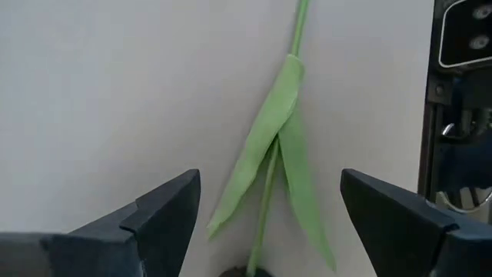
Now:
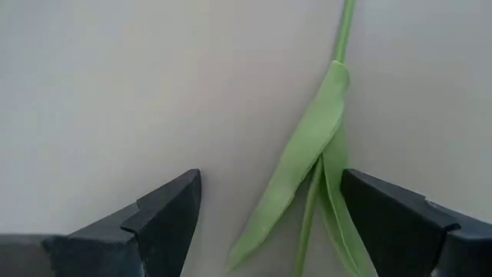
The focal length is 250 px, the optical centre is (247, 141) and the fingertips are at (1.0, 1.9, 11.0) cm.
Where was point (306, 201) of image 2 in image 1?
[266, 176]
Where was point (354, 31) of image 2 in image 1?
[306, 29]
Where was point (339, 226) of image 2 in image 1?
[294, 196]
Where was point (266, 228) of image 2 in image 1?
[235, 201]
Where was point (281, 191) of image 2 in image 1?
[247, 170]
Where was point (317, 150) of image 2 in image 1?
[274, 130]
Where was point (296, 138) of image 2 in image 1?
[258, 121]
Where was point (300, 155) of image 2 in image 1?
[263, 140]
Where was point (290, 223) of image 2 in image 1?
[252, 193]
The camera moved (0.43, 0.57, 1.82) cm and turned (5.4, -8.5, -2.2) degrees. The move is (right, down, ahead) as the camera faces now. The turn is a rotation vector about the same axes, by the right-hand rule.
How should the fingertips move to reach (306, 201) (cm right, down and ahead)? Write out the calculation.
In image 1: (266, 176)
Lens distortion: small
Without the rotation = (266, 176) rotated by (-5.4, 8.5, 2.2) degrees = (303, 203)
Parallax in x = 303 - 306 = -3 px, too small to triangulate
Depth: about 10.9 cm
Right of the camera = (x - centre x) * depth / focal length = (306 - 247) * 10.9 / 250 = 2.6 cm
Down from the camera = (y - centre y) * depth / focal length = (201 - 141) * 10.9 / 250 = 2.6 cm
Offset = (right, down, depth) - fingertips = (2.6, 2.6, 10.9) - (1.0, 1.9, 11.0) = (1.6, 0.7, -0.1) cm
If I closed now, would that point be between the fingertips? yes
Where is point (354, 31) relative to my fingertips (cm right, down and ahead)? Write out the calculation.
In image 1: (306, 29)
Lens distortion: small
Without the rotation = (306, 29) rotated by (-5.4, 8.5, 2.2) degrees = (348, 55)
Parallax in y = 55 - 31 = 24 px
Pixels from centre = 55 - 141 = -86 px
Depth = (focal length * move down - pixels from centre * move ahead) / parallax = (250 * 0.57 - (-86) * 1.82) / 24 = (142.5 - (-156.52)) / 24 = 299.02 / 24 = 12.5 cm
Right of the camera = (x - centre x) * depth / focal length = (354 - 247) * 12.5 / 250 = 5.3 cm
Down from the camera = (y - centre y) * depth / focal length = (31 - 141) * 12.5 / 250 = -5.5 cm
Offset = (right, down, depth) - fingertips = (5.3, -5.5, 12.5) - (1.0, 1.9, 11.0) = (4.3, -7.4, 1.5) cm
If I closed now, would that point be between the fingertips? no
